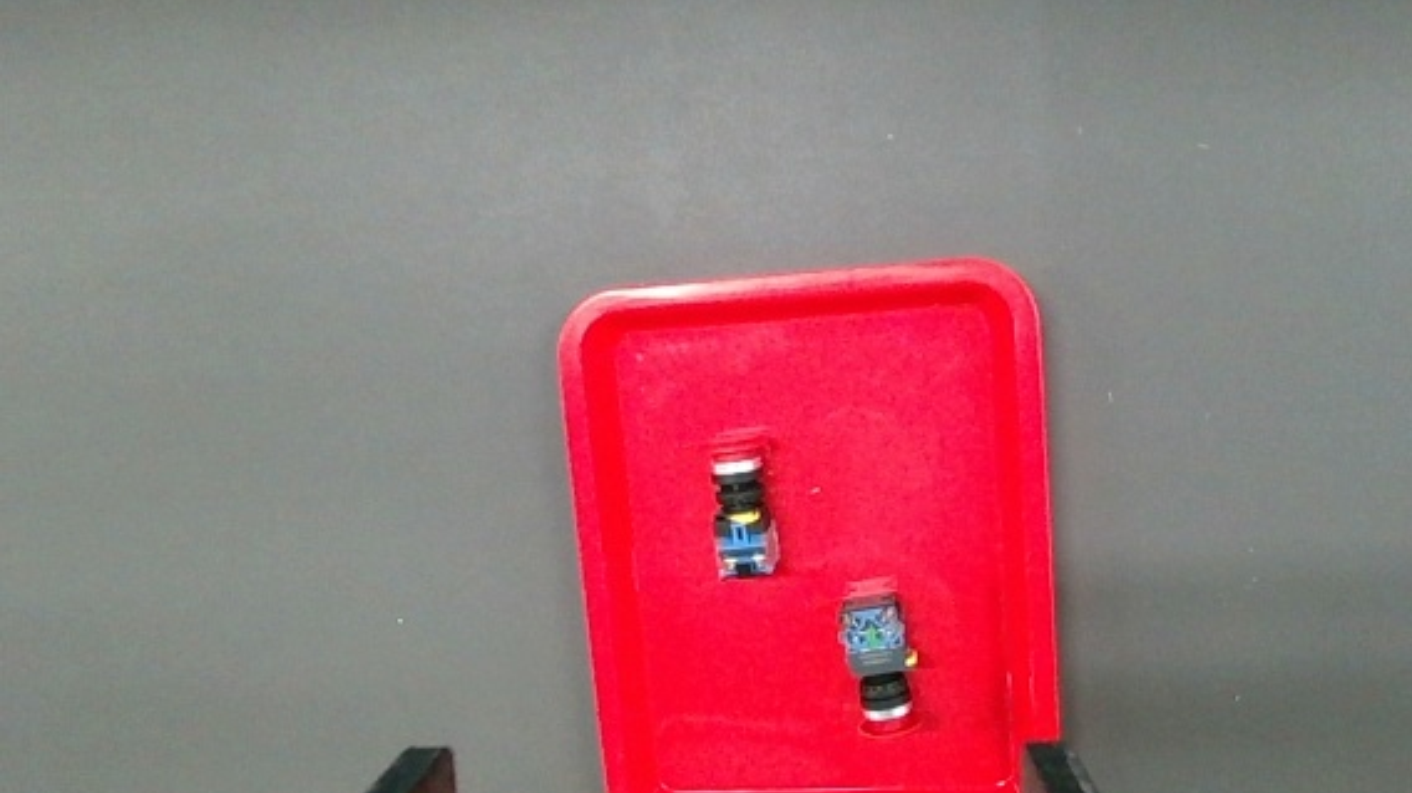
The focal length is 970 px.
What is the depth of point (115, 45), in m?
0.576
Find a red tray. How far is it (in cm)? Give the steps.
Pixel: (886, 384)
Edges: (584, 583), (1050, 547)
Apparent span = √((1050 - 584)² + (583 - 547)²) = 467 px
True span ≈ 26.6 cm
Distance from the camera = focal length × true span / apparent span = 970 × 26.6 / 467 = 55.3 cm
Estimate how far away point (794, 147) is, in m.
0.539
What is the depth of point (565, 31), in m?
0.545
